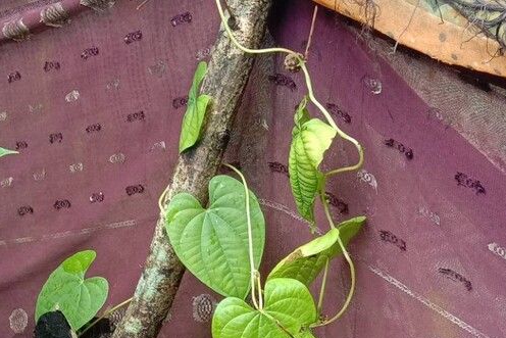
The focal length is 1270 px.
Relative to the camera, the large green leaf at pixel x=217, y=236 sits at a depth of 1032 millimeters.
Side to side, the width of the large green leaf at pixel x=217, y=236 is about 76 millimeters.
